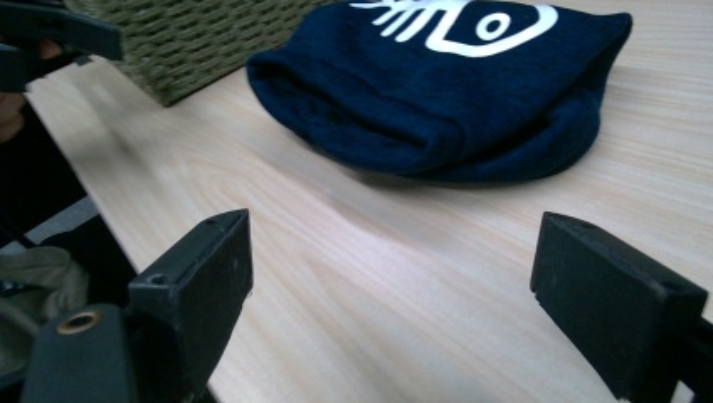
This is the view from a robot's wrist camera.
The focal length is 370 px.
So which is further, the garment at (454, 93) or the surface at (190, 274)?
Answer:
The garment at (454, 93)
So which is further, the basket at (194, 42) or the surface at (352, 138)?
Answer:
The basket at (194, 42)
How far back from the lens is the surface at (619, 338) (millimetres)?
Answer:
~68 millimetres
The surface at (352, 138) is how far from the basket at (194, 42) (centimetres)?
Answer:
~24.3 centimetres
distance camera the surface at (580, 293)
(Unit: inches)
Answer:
~3.1 inches
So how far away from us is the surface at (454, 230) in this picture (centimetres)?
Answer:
~17.8 centimetres
